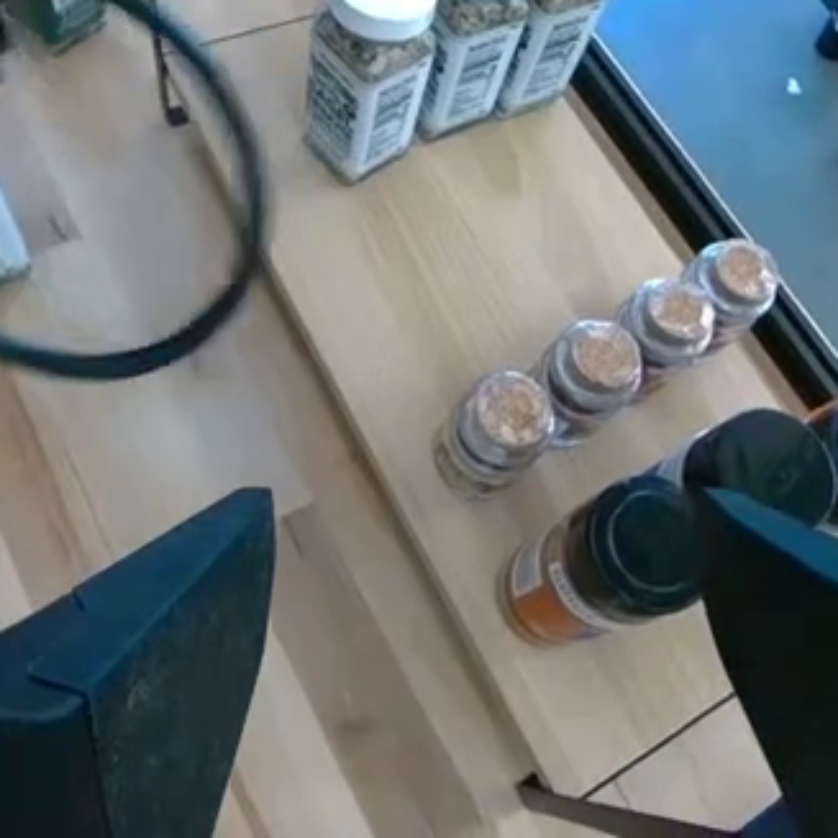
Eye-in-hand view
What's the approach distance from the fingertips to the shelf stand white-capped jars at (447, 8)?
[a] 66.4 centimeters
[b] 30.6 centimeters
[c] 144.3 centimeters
[b] 30.6 centimeters
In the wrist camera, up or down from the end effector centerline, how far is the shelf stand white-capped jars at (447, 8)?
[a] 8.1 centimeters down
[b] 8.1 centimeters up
[b] 8.1 centimeters up
